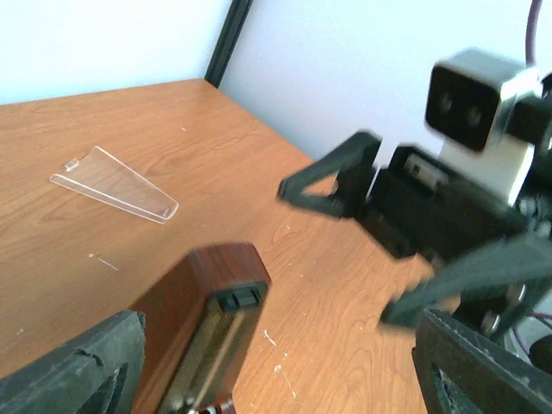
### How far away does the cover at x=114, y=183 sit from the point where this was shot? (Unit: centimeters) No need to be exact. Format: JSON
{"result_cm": 43}

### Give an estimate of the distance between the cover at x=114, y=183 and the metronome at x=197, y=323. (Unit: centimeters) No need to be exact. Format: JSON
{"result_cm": 33}

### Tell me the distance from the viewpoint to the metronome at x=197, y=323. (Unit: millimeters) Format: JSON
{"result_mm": 155}

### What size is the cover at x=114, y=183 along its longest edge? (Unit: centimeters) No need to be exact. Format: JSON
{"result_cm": 14}

